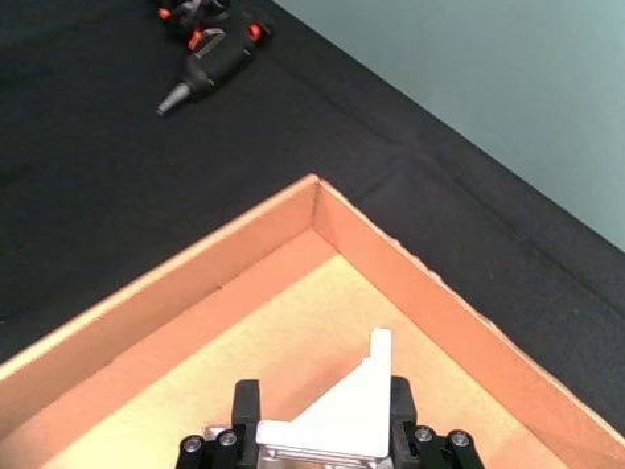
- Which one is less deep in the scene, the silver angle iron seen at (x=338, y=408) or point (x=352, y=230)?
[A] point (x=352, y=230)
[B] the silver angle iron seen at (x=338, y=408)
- B
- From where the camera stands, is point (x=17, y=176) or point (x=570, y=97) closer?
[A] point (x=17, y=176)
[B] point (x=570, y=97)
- A
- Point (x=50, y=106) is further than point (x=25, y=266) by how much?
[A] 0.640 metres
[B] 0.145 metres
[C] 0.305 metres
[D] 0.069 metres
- D
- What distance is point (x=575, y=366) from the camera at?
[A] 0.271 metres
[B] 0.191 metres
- A
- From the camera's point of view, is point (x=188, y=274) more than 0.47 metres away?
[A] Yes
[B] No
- B
